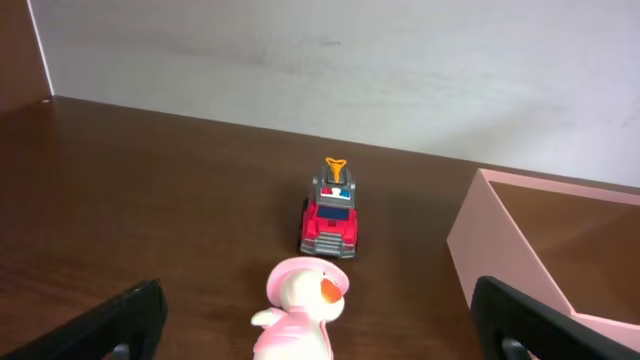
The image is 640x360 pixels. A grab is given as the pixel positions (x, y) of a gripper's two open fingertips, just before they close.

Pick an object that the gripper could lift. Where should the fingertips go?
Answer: [[298, 200], [360, 207]]

